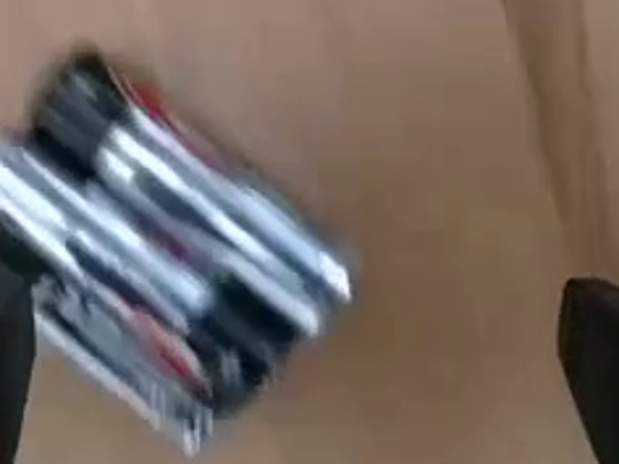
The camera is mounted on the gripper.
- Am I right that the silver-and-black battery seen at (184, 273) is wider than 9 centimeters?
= no
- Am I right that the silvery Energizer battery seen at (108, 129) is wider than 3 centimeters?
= no
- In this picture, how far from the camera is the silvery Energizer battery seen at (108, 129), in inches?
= 4.5
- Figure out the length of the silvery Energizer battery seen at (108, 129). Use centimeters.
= 5.0
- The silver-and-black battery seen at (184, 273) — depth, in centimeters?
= 11.3
